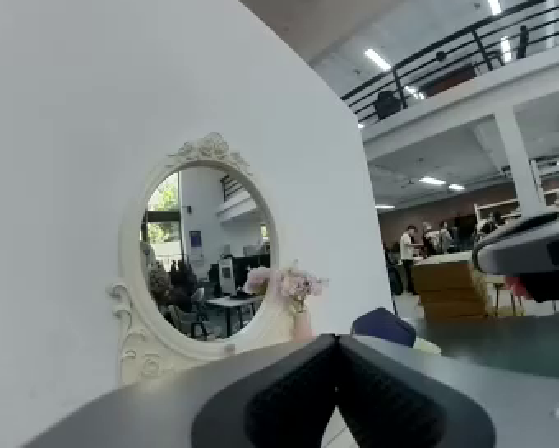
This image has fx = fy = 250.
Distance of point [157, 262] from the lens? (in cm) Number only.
71.2
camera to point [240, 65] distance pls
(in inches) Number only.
38.6
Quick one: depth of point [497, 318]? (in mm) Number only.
1872
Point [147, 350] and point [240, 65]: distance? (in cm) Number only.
108.9
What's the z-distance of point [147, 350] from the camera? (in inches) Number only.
24.1
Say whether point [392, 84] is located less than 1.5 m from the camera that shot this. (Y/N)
N
